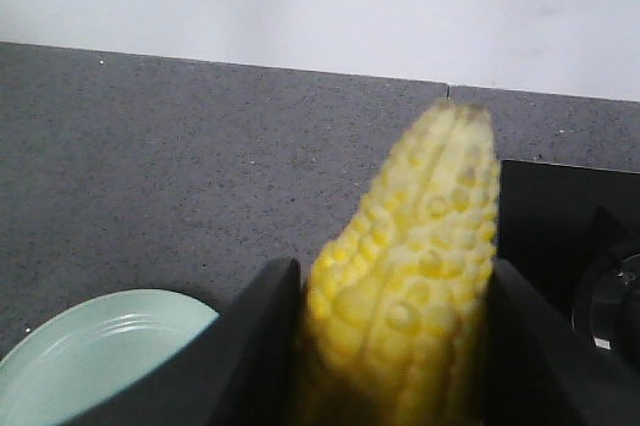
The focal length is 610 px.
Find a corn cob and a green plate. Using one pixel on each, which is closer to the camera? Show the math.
Corn cob: pixel (384, 391), depth ≈ 9.7 cm
Green plate: pixel (95, 348), depth ≈ 46.5 cm
Compare the depths: 9.7 < 46.5
Closer: corn cob
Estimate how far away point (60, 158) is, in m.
0.61
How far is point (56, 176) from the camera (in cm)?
59.4
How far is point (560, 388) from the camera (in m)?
0.07
